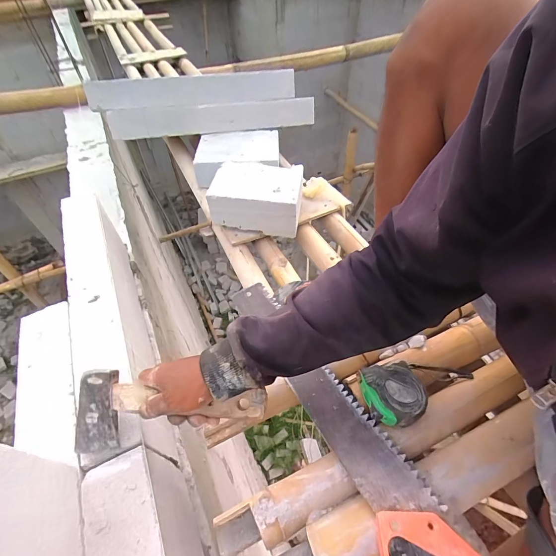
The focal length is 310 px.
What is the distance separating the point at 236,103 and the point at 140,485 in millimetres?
928

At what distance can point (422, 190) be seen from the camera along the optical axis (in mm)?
299

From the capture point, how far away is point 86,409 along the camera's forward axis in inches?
14.92

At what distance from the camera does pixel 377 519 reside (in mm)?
336

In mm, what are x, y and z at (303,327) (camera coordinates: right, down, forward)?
(28, 54, 338)

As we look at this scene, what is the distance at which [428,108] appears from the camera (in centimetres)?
32.7

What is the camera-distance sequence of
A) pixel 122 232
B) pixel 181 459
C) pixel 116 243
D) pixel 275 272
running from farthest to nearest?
pixel 122 232 → pixel 116 243 → pixel 275 272 → pixel 181 459

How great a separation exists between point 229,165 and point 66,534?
2.212 feet

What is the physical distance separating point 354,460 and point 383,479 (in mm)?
37

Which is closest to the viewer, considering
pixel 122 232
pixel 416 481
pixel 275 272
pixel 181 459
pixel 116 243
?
pixel 416 481

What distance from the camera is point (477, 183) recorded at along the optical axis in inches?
8.76

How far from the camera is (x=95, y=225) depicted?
0.634 metres

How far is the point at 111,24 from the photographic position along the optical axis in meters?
2.014

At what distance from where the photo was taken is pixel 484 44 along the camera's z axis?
11.33 inches

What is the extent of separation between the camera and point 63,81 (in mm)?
1827

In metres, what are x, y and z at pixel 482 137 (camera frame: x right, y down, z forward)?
(0.136, -0.093, 0.208)

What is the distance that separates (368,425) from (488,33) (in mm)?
440

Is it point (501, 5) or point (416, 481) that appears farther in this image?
point (416, 481)

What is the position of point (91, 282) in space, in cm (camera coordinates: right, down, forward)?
(-33.0, 0.7, 55.6)

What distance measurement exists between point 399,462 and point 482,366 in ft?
0.794

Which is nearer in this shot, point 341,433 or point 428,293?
point 428,293

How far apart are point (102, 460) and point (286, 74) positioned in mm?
994

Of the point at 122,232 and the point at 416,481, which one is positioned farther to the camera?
the point at 122,232
